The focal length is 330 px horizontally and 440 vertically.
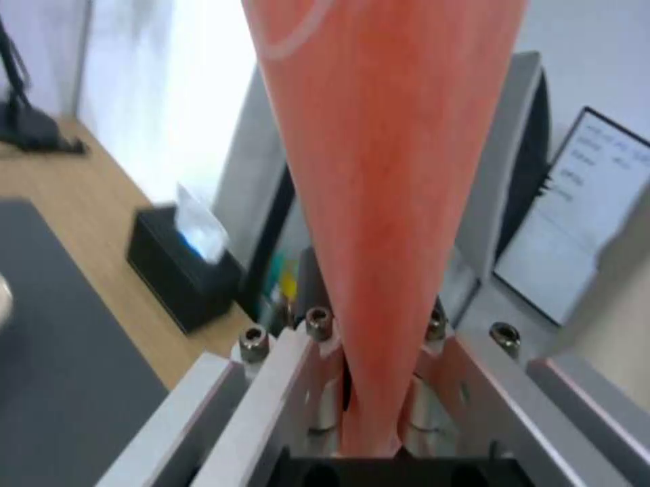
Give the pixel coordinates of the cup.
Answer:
(380, 168)

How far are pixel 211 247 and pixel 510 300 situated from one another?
2.340 m

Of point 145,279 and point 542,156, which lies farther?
point 542,156

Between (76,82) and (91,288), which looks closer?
(91,288)

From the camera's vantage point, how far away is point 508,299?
2372 mm

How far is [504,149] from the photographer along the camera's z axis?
1274mm

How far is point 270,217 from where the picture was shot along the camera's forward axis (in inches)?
34.36

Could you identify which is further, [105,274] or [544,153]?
[544,153]

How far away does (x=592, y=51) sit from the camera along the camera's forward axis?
1878mm

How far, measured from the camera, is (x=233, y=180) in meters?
0.778

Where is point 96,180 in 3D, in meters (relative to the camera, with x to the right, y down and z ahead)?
(-0.560, -0.110, 0.792)

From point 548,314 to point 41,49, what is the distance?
2.695 meters

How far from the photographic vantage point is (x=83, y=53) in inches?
35.25

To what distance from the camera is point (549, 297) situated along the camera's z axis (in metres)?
2.158

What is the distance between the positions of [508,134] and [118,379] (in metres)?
1.344

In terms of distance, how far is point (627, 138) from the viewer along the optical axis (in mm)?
1801

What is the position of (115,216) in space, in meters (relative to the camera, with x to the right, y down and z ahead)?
(-0.484, -0.042, 0.746)

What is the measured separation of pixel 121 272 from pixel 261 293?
1.236 ft
